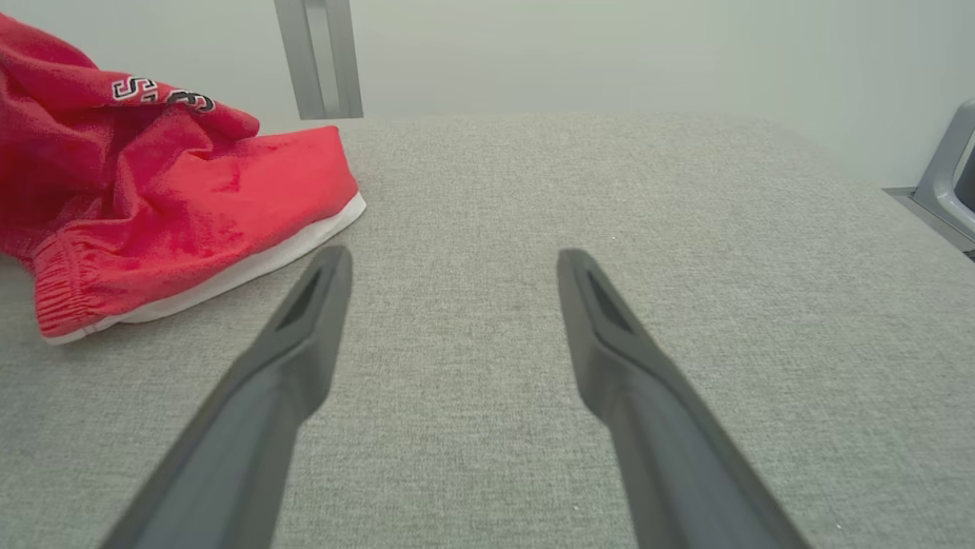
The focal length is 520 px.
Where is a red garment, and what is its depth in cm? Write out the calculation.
Position in the image: (62, 164)
Edge pixels: (48, 339), (137, 77)
Size in pixels = sqrt((137 - 48)^2 + (339 - 77)^2) = 277 px
Real size: about 12.6 cm
Depth = focal length * real size / size in pixels = 520 * 12.6 / 277 = 23.7 cm
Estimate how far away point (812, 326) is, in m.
0.233
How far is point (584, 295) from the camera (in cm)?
9.2
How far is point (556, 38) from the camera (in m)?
0.703
